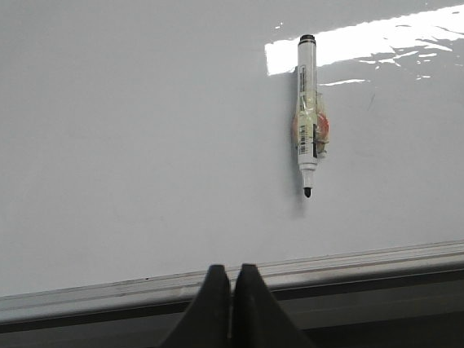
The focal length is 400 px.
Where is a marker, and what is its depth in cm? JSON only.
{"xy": [307, 113], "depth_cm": 32.0}
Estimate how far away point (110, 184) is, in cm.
33.7
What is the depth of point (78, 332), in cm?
32.1
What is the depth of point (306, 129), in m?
0.317
